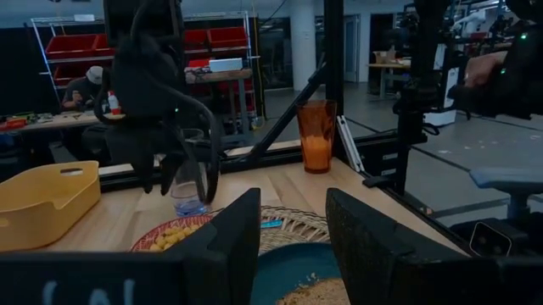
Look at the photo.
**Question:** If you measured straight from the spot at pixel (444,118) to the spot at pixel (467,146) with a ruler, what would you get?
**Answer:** roughly 0.76 metres

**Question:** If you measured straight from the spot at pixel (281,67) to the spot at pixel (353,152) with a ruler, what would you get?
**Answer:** roughly 4.53 metres

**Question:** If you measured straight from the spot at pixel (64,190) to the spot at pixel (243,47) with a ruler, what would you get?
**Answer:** roughly 3.35 metres

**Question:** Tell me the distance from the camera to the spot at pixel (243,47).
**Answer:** roughly 3.59 metres

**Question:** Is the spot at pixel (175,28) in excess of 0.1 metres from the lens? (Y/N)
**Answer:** Y

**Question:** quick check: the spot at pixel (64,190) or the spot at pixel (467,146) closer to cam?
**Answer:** the spot at pixel (64,190)

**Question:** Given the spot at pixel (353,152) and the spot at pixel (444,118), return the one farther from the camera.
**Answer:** the spot at pixel (444,118)

